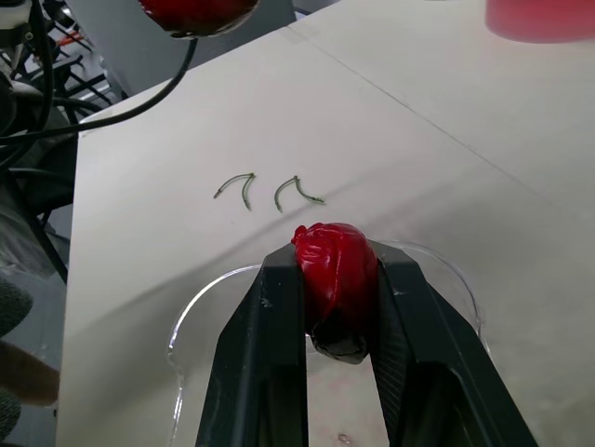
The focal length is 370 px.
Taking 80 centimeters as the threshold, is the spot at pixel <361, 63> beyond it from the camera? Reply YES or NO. NO
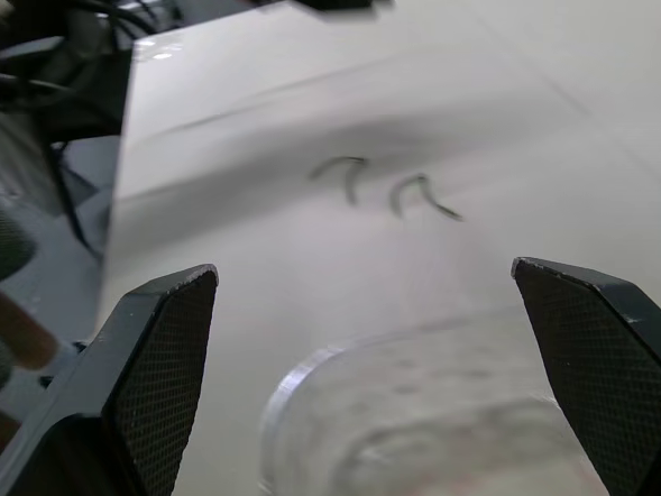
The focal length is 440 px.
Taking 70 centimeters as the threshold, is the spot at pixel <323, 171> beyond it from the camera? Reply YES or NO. NO
